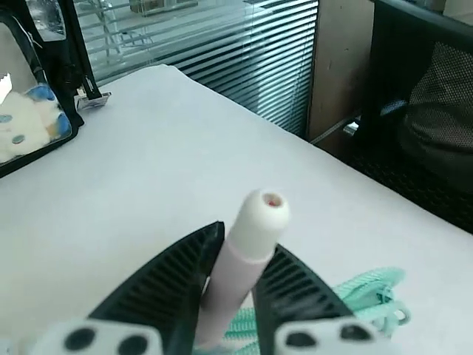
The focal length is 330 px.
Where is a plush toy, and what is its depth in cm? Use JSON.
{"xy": [33, 122], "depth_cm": 47.5}
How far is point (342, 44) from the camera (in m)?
1.14
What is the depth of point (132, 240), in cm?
41.4
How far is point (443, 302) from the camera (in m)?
0.37
